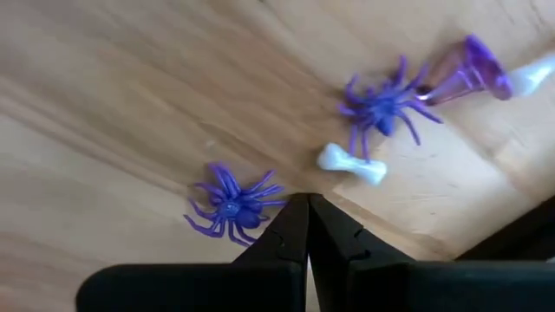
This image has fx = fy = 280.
1. At what distance from the camera does the spot at [80, 72] appear?
roughly 75 mm
2. At what distance from the camera does the spot at [108, 263] appear?
roughly 120 mm
3. At what distance from the camera does the spot at [515, 52] appear?
roughly 83 mm
4. At what distance from the camera does the spot at [277, 115] appear?
roughly 88 mm
5. At what distance from the camera does the spot at [44, 63] appear?
roughly 73 mm
6. At what distance from the camera does the spot at [208, 87] appear?
roughly 81 mm
7. From the camera's point of view, is the spot at [113, 256] more than 80 mm away? Write 1 for yes and 0 for no.
1
